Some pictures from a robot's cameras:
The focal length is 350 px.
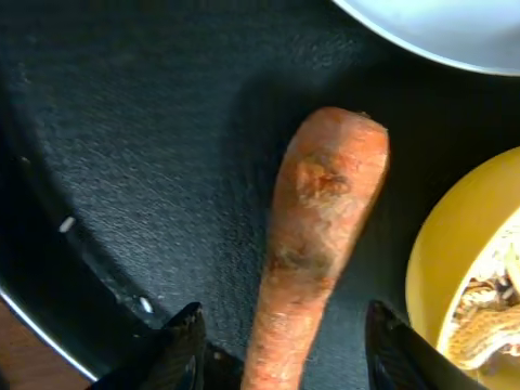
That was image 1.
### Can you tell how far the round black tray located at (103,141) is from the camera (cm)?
Approximately 11.8 cm.

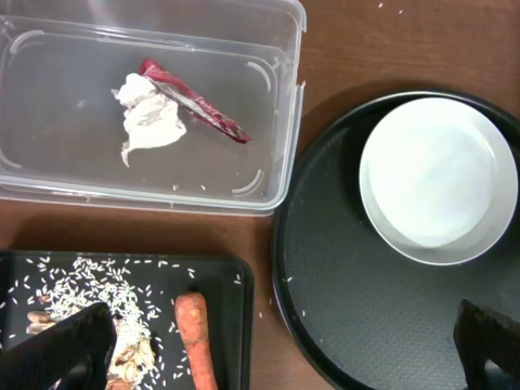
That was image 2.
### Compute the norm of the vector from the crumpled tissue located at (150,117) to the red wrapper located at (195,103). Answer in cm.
Approximately 4.7 cm.

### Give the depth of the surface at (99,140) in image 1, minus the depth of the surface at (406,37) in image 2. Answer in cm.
-29.7 cm.

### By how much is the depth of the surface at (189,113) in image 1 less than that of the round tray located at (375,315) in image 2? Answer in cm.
26.2 cm.

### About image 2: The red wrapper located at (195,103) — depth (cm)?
Approximately 35.2 cm.

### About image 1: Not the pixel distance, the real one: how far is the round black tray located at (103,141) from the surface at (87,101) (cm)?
Approximately 1.3 cm.

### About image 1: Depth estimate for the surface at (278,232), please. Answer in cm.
Approximately 10.3 cm.

